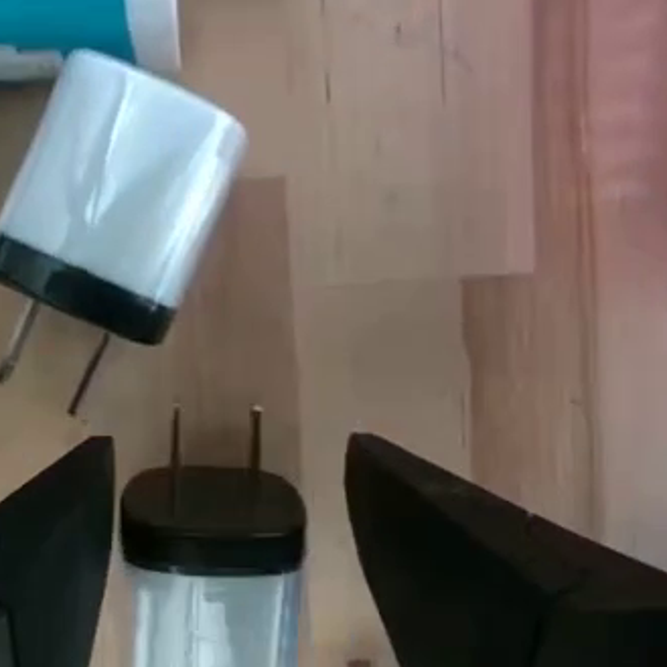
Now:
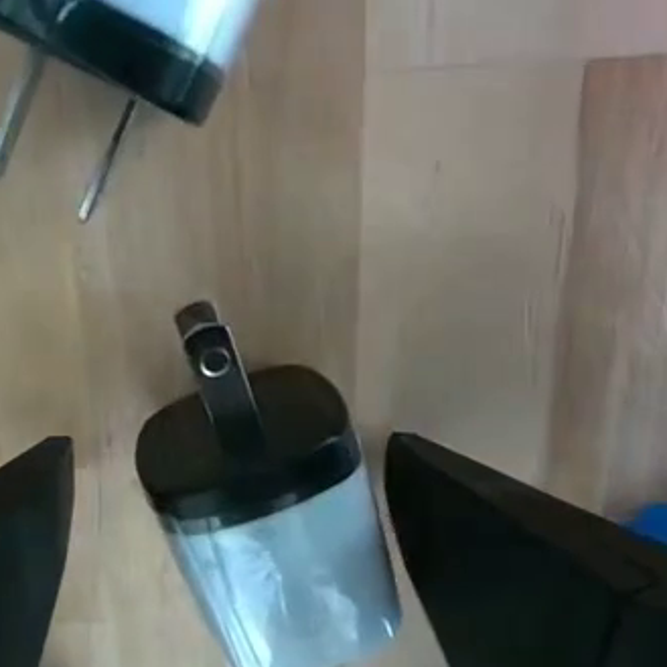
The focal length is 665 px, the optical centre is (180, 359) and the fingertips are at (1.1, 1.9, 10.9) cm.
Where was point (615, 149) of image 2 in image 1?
[495, 343]
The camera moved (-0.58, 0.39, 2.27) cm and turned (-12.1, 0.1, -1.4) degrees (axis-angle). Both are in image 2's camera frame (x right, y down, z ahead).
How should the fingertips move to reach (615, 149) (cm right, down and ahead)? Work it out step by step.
Match in image 1: (495, 343)
Lens distortion: small
With the camera's turn undone = (495, 343) rotated by (12.1, -0.1, 1.4) degrees = (504, 208)
Parallax in x = 504 − 615 = -111 px
Pixels from centre = 504 − 180 = 324 px
Depth = (focal length × move right − pixels from centre × move ahead) ÷ parallax = (665 × (-0.58) − 324 × 2.27) ÷ (-111) = (-385.7 − 735.48) ÷ (-111) = -1121.18 ÷ (-111) = 10.1 cm
Right of the camera = (x − centre x) × depth ÷ focal length = (615 − 180) × 10.1 ÷ 665 = 6.6 cm
Down from the camera = (y − centre y) × depth ÷ focal length = (149 − 359) × 10.1 ÷ 665 = -3.2 cm
From the fingertips = (right, down, depth) − fingertips = (6.6, -3.2, 10.1) − (1.1, 1.9, 10.9) = (5.5, -5.1, -0.8) cm
If I closed now, would that point be between the fingertips? no
